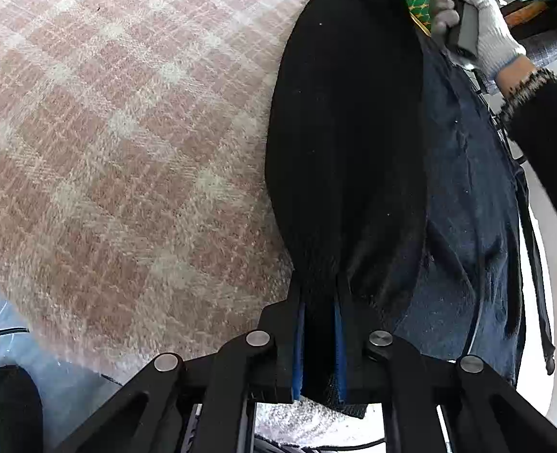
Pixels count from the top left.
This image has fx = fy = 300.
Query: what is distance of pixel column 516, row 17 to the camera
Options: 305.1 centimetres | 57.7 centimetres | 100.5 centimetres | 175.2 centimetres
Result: 57.7 centimetres
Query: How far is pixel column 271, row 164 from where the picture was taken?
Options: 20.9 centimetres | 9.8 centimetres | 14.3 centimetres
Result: 14.3 centimetres
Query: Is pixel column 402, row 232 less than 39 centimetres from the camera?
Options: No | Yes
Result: Yes
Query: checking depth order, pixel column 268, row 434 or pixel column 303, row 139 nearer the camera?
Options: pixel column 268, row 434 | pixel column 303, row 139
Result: pixel column 268, row 434
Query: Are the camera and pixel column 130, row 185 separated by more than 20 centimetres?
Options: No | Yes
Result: No
